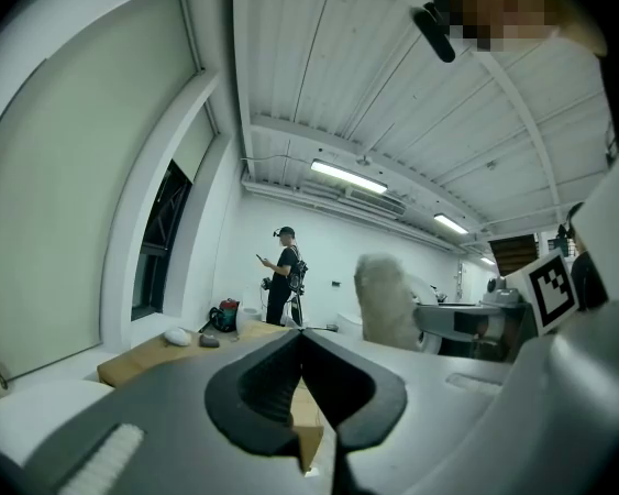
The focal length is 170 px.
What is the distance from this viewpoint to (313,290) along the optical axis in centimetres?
329.3

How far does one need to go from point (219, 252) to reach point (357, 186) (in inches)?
101.99

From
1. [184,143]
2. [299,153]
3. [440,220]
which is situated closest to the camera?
[184,143]

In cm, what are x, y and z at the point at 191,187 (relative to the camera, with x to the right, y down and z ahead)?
(-127.7, -66.7, 152.6)

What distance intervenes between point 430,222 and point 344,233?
2.123 metres

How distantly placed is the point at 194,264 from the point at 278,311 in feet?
3.925

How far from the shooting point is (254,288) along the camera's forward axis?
272.6 centimetres

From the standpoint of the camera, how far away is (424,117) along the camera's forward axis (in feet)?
4.341

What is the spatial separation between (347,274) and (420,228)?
235.3 cm

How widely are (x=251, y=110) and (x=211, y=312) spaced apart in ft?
9.931

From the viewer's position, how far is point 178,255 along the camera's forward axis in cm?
142.7

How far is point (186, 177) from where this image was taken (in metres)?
1.379

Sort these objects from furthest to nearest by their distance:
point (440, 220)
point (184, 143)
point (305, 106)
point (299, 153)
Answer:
point (440, 220), point (299, 153), point (305, 106), point (184, 143)

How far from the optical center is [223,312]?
2.507 metres

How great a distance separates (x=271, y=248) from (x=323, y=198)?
1.387 meters

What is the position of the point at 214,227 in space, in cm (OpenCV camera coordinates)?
(-123.5, -27.4, 198.4)

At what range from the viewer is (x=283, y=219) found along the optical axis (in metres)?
3.287

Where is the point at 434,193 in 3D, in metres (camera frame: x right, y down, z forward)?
(1.964, -0.862, 2.206)

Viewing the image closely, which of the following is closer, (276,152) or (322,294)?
(276,152)

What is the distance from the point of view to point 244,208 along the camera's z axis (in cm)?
309.2

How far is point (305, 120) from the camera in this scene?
1.761 m

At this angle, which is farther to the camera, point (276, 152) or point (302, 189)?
point (302, 189)

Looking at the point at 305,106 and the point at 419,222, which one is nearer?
the point at 305,106
